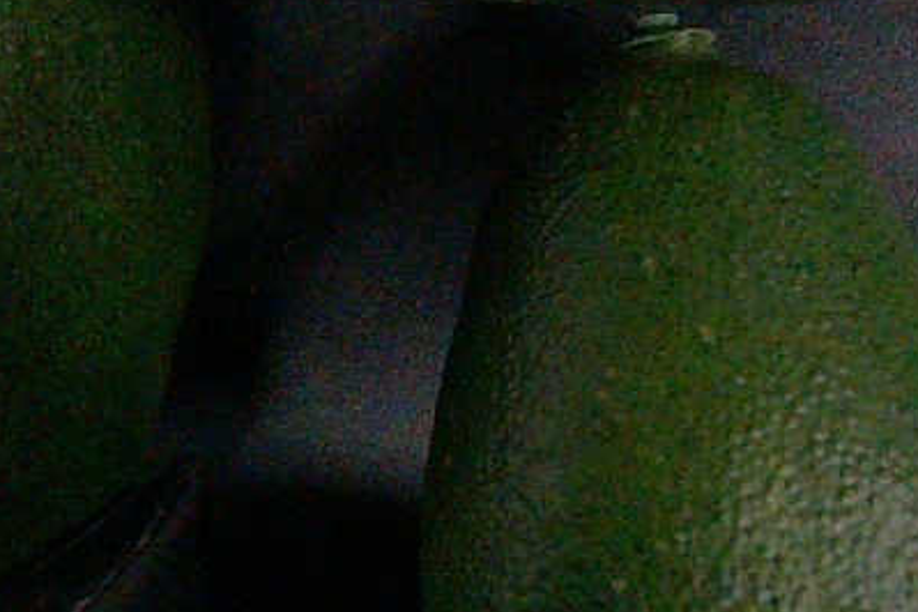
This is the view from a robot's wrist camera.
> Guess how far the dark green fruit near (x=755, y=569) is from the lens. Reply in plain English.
Maybe 0.060 m.
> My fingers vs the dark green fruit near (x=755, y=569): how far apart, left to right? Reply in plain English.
Roughly 0.008 m to the right.
